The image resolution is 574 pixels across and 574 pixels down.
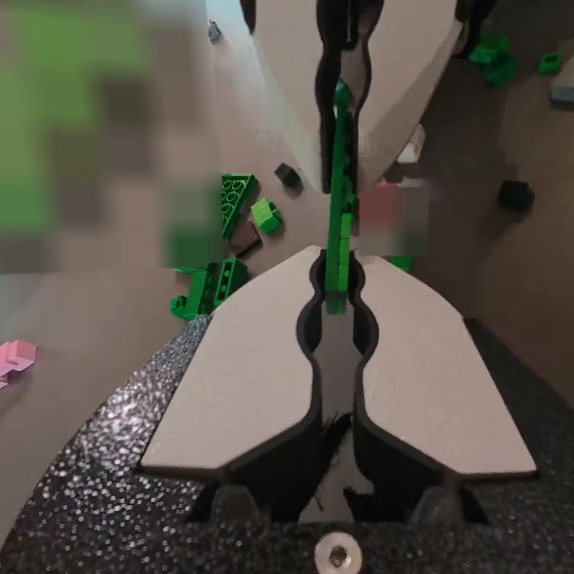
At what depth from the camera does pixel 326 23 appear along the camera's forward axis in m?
0.12

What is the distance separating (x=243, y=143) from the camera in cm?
26.3

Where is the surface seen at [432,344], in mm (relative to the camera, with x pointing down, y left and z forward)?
(13, -33, 85)

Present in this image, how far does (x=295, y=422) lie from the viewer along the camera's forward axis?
0.07 m

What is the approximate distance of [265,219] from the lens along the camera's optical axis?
0.678 feet

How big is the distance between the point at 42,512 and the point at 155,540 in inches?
0.79

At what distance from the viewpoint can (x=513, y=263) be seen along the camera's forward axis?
0.14m

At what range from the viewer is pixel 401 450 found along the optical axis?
65mm

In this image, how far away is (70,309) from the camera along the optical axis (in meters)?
0.29

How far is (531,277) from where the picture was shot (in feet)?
0.43

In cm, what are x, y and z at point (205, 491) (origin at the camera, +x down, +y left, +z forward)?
(3.1, 1.2, 6.3)

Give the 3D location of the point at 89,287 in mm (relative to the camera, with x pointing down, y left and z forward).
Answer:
(0, 129, 286)

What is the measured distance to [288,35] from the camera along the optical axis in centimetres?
12.5
